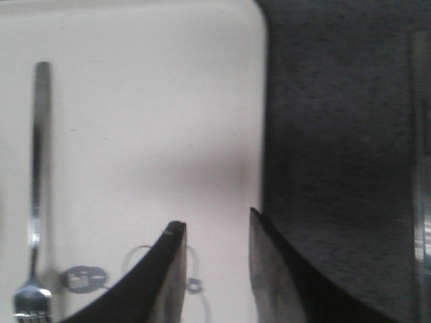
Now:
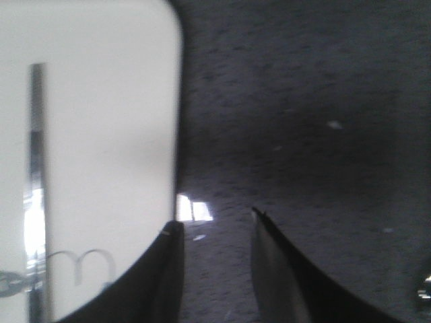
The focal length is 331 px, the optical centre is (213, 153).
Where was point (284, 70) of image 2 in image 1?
[370, 58]
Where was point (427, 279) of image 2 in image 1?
out of view
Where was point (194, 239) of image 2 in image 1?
hidden
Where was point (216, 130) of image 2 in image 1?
[302, 122]
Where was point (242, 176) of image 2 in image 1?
[331, 167]
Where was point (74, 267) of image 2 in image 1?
hidden
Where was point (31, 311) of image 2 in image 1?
hidden
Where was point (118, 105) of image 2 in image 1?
[204, 102]
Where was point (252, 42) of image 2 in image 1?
[336, 33]
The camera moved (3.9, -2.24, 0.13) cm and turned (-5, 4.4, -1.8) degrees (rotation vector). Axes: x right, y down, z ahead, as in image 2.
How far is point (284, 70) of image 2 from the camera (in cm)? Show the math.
In image 1: (370, 58)
Lens distortion: small
With the camera's turn undone = (370, 58) rotated by (5, -4.4, 1.8) degrees = (347, 34)
Disparity in x = 347 - 284 = 63 px
Pixels from centre = 347 - 213 = 134 px
Depth = (focal length * move right - pixels from centre * move ahead) / disparity = (331 * 3.9 - 134 * 0.13) / 63 = (1290.9 - 17.42) / 63 = 1273.48 / 63 = 20.2 cm
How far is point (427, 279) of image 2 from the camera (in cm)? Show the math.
In image 1: out of view, so can't triangulate
Estimated depth: about 21.6 cm
